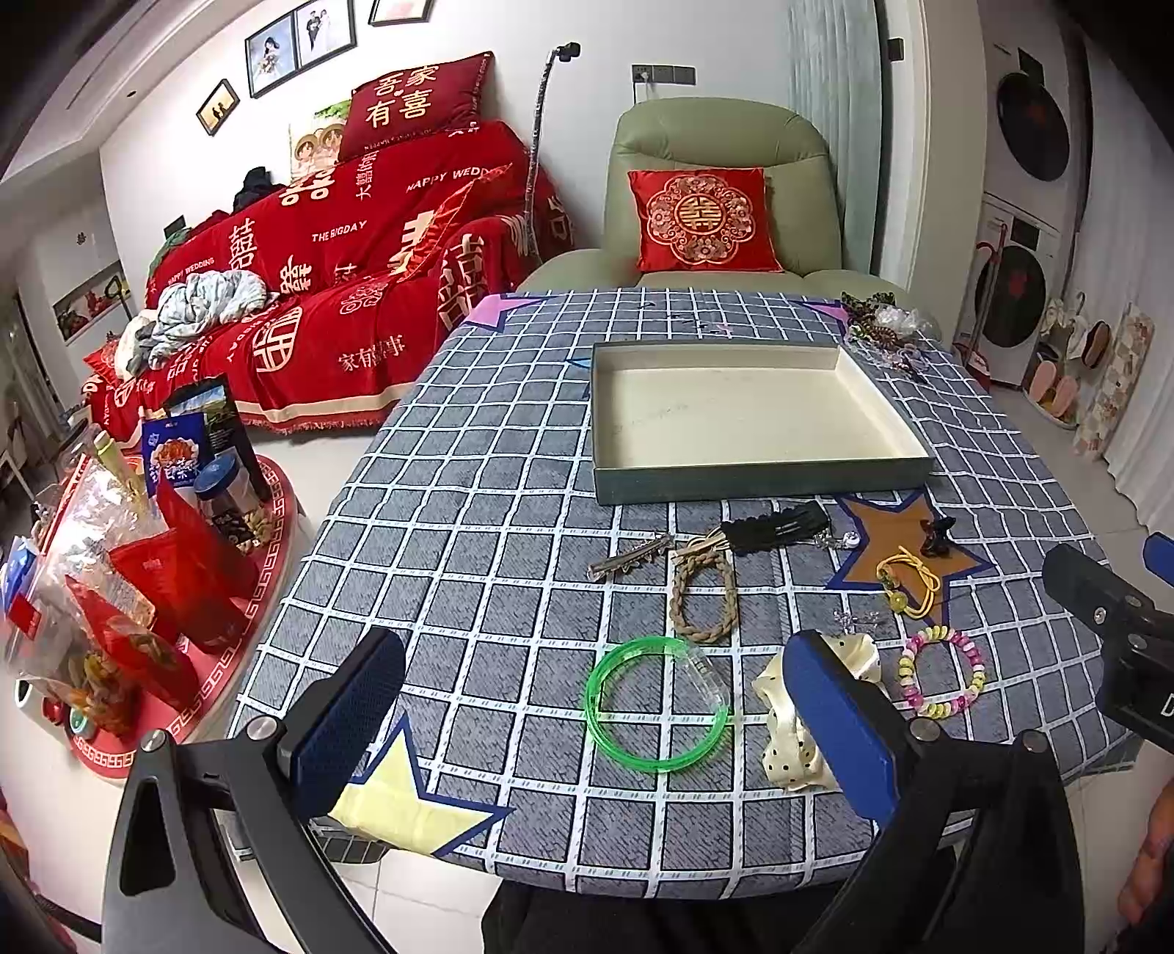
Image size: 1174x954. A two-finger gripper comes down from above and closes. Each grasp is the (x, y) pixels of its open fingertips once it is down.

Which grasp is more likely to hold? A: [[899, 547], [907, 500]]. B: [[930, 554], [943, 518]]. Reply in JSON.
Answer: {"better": "B", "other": "misses"}

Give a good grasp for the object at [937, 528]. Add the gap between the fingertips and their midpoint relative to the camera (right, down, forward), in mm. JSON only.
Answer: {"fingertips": [[916, 519], [954, 548]], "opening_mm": 41, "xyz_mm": [266, 24, 277]}

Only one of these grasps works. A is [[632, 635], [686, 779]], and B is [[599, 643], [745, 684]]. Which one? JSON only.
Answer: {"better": "A", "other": "blocked"}

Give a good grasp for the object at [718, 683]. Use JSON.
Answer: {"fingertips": [[642, 633], [672, 783]]}

